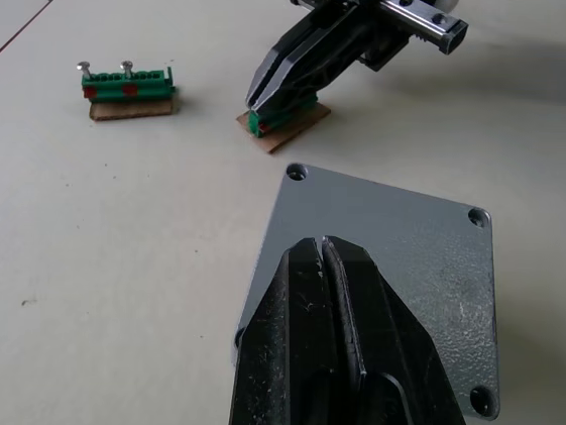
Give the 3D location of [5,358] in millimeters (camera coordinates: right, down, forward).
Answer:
(-108, 57, 152)

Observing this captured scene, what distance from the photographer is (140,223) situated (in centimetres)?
19.0

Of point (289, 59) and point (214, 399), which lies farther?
point (289, 59)

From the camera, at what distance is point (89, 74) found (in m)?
0.213

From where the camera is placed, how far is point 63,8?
0.891ft

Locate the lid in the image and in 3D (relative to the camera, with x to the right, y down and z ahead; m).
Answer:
(383, 250), at (0.033, 0.012, 0.129)

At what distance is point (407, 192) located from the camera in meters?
0.142

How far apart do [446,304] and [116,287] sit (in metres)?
0.133

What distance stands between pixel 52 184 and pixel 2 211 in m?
0.025

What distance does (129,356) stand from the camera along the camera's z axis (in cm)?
15.7

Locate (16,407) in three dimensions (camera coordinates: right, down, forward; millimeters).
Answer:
(-99, 72, 144)

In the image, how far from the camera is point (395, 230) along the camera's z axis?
134mm

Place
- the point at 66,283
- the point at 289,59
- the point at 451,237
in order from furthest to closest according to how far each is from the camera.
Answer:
the point at 289,59 → the point at 66,283 → the point at 451,237

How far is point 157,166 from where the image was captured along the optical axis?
0.687 feet

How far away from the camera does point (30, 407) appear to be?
5.68 inches

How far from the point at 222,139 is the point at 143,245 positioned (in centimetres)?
7.5

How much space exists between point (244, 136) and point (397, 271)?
130 mm

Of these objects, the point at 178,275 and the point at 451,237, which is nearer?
the point at 451,237

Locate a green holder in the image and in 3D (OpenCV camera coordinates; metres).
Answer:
(283, 118), at (0.000, -0.053, 0.225)
